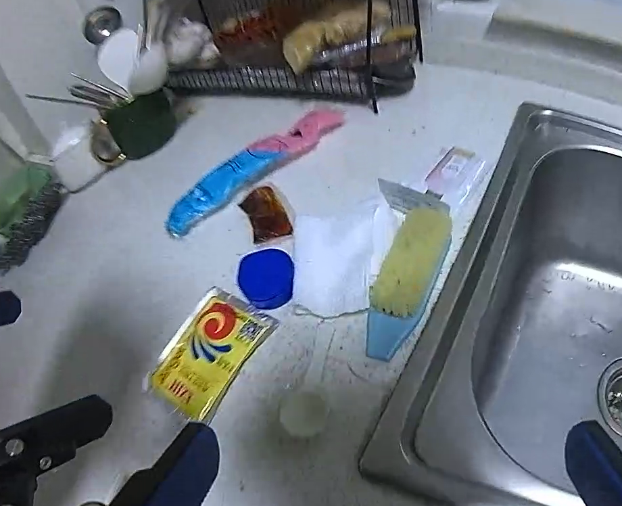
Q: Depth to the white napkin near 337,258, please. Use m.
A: 0.311 m.
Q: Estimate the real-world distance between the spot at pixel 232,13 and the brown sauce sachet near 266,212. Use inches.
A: 15.6 in.
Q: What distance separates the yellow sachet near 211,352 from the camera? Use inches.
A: 11.2 in.
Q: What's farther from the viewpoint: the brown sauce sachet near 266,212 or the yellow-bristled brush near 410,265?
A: The brown sauce sachet.
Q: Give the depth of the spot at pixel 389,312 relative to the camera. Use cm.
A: 25.7 cm.
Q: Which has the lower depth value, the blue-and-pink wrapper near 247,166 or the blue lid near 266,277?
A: The blue lid.
